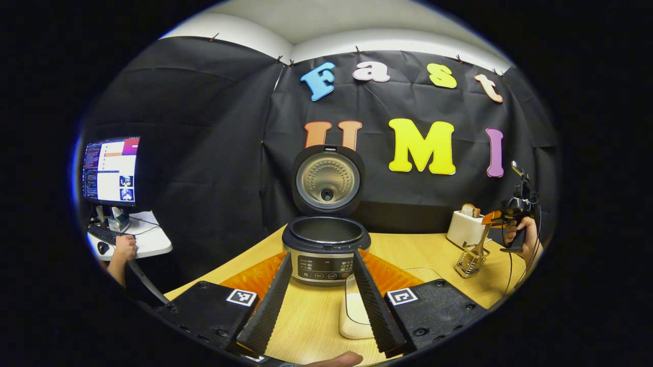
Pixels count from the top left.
Estimate depth: the surface at (x=370, y=97). 713 millimetres.
How far does the camera sit from the lid-up rice cooker at (x=325, y=250)? 289 millimetres.
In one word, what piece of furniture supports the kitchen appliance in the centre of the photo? Table
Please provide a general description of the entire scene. A fisheye view shows a gripper with two dark jaws facing an open rice cooker on a light wooden surface. Behind it, colourful letters are attached to a black cloth backdrop. A lit monitor and a hand are visible on the left, while another hand holds a dark device on the right.
Next, the distance between the surface at (x=370, y=97) and the surface at (x=243, y=225). 1064 millimetres.
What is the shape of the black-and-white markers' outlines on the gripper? The markers have a square outline.
For my depth test, please say which of the surface at (x=366, y=80) and the surface at (x=315, y=296) is the farther object. The surface at (x=366, y=80).
